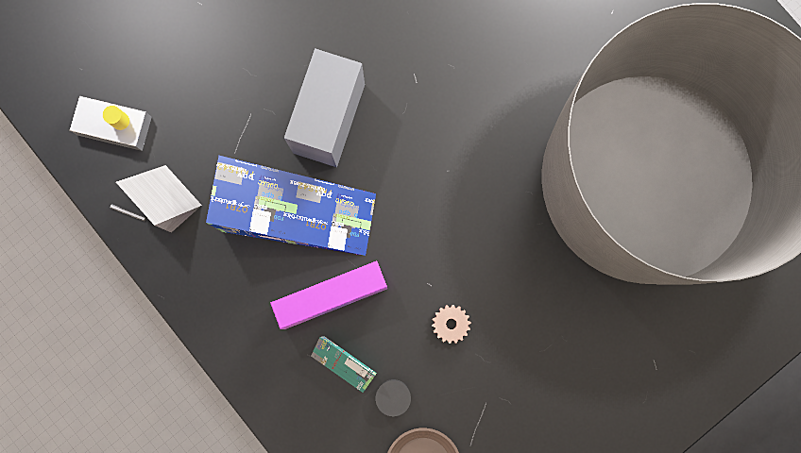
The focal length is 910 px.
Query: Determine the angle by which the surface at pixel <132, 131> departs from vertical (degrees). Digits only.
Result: 89
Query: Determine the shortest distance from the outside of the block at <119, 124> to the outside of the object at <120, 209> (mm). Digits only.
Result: 64
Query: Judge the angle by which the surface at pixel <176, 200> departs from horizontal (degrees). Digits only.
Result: 57
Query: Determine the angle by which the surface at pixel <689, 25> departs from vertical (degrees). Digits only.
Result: 2
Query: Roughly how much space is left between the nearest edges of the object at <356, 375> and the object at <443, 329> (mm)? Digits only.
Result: 73
